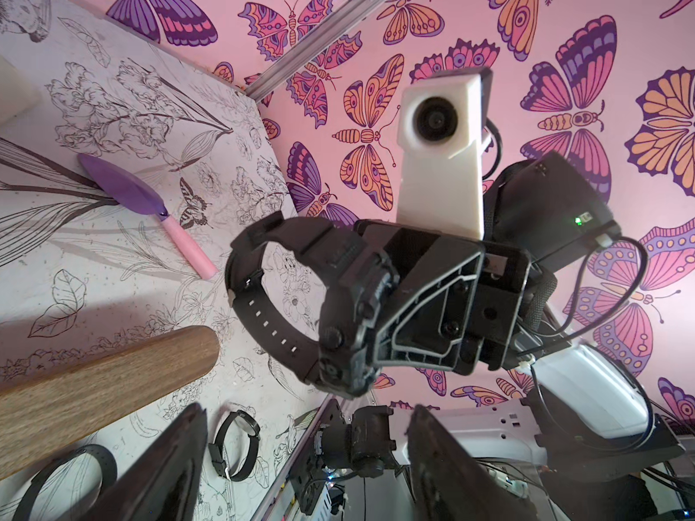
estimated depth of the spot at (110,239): 0.311 m
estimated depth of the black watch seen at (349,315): 0.102 m
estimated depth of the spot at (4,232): 0.225 m
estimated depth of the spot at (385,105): 0.716 m
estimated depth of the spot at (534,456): 0.407 m
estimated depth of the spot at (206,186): 0.491 m
